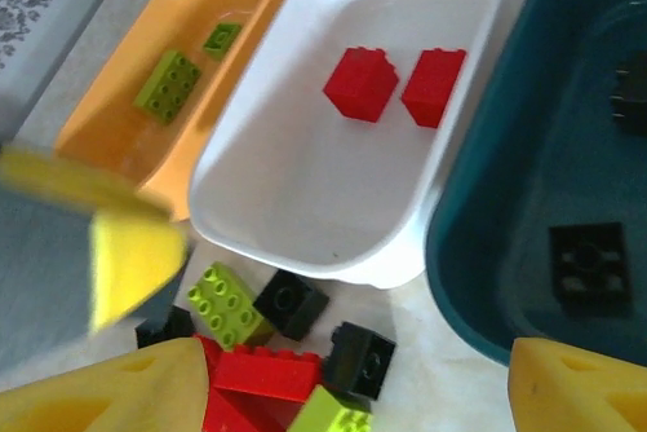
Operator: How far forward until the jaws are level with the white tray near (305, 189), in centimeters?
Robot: Around 24.7 centimeters forward.
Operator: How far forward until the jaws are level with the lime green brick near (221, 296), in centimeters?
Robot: Around 18.8 centimeters forward.
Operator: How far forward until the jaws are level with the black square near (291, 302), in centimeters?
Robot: Around 16.4 centimeters forward.
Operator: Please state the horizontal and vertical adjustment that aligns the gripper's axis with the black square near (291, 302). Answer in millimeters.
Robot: Move the gripper 37 millimeters left and 123 millimeters down.
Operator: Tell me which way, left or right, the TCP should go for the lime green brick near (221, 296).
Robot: Confirmed: left.
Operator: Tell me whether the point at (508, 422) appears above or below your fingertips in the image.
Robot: In the image, the point at (508, 422) is below the fingertips.
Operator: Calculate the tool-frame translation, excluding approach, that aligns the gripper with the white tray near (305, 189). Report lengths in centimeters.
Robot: Aligning the claw with the white tray near (305, 189) in the end effector's frame takes 3.4 centimeters left and 9.3 centimeters down.
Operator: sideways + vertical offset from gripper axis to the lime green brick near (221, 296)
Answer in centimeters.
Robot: You'd move 8.5 centimeters left and 14.0 centimeters down.
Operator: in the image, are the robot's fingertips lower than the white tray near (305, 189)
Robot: Yes.
